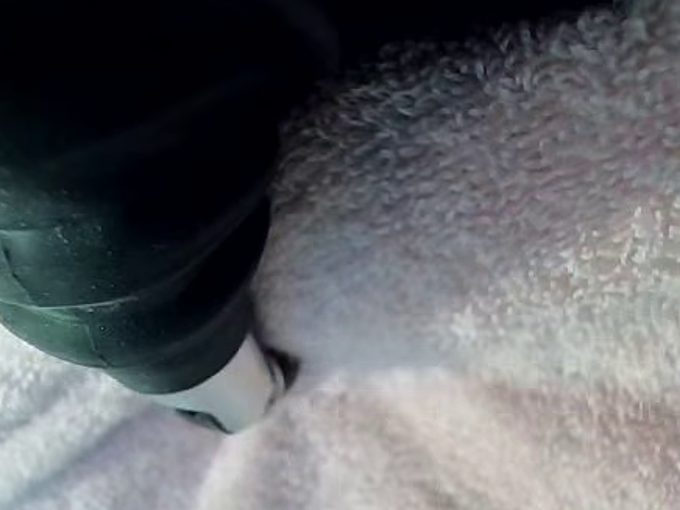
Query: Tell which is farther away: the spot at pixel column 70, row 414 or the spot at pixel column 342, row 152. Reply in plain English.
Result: It's the spot at pixel column 70, row 414.
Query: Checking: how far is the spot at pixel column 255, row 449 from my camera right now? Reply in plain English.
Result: 10.1 centimeters from the camera.
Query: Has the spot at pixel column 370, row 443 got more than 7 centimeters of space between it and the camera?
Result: yep
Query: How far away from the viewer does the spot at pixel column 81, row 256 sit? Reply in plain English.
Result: It's 5.3 centimeters away.
